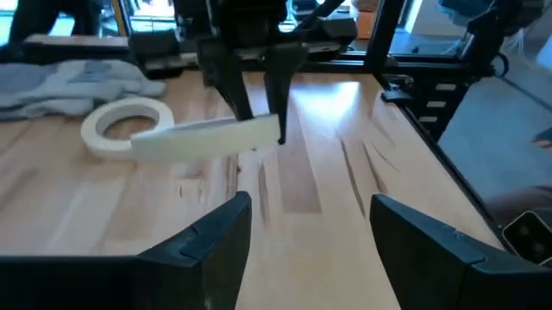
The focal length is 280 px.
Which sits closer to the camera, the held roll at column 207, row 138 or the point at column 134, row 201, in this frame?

held roll at column 207, row 138

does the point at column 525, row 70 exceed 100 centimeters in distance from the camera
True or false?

true

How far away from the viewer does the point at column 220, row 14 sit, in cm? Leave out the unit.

21.3

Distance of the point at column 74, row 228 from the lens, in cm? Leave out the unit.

27.9

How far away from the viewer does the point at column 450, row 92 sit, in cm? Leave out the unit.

61.6

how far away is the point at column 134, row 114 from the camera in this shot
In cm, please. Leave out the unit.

42.1

